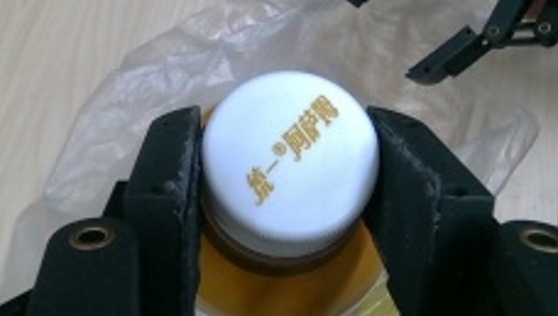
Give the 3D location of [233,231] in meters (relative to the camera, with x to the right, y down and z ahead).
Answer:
(-0.008, 0.012, 0.092)

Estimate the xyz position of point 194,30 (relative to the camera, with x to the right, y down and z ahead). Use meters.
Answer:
(-0.059, -0.088, 0.360)

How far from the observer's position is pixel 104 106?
318mm

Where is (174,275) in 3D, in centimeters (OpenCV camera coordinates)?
(-1.5, 1.7, 7.6)

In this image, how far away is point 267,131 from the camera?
0.304ft

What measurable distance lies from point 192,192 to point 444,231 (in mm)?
38

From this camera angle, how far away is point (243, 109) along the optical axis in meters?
0.094

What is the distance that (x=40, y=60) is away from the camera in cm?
40.3

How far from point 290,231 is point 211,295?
2.6 cm

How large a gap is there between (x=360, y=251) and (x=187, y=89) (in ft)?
0.798

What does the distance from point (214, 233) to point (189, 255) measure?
0.018 metres

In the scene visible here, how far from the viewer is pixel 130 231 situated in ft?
0.231

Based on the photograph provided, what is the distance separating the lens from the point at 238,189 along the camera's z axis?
0.089 metres

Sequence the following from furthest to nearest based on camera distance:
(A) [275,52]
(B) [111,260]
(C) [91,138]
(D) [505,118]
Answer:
(D) [505,118], (A) [275,52], (C) [91,138], (B) [111,260]

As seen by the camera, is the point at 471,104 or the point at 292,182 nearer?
the point at 292,182

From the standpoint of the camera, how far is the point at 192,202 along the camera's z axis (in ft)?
0.277

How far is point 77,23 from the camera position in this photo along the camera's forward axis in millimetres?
414

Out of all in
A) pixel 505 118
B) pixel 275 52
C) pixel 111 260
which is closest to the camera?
pixel 111 260

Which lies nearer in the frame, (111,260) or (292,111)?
(111,260)

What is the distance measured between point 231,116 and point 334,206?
0.077 feet

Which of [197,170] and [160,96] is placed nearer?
[197,170]

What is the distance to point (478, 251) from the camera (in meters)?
0.078
